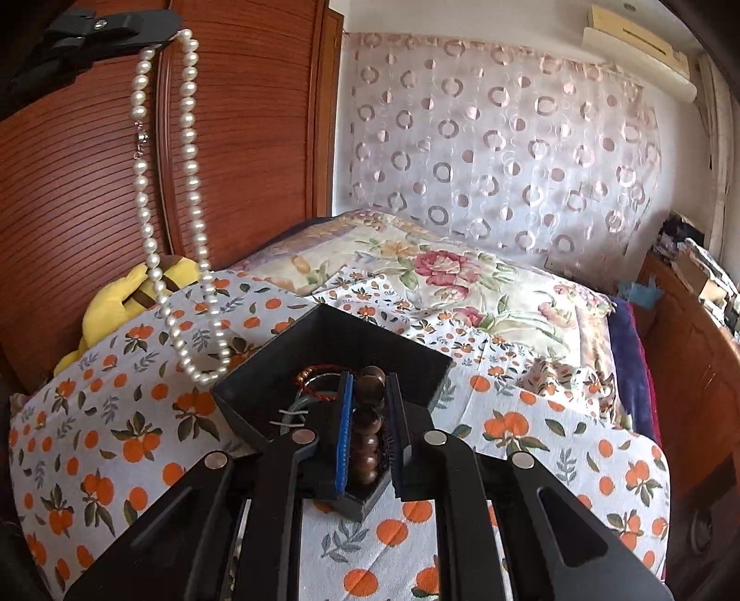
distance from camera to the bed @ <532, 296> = 0.932m
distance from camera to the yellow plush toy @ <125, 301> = 0.438m
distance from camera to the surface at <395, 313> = 0.768m
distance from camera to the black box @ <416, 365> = 0.219m
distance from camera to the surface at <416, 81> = 1.474m
